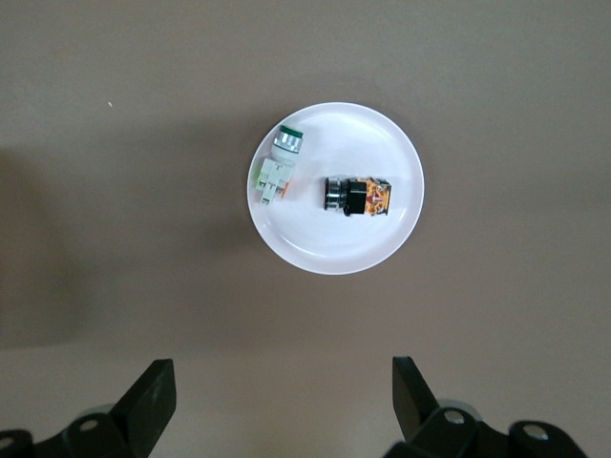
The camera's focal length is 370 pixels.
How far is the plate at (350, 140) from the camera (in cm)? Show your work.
True size: about 18.4 cm
Opposite edges: (247, 188), (423, 188)
Size in pixels = 423 - 247 = 176 px
Distance from the camera = focal length * true size / size in pixels = 370 * 18.4 / 176 = 38.7 cm
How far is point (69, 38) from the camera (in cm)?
36.2
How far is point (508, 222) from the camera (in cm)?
40.5
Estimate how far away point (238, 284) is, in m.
0.445
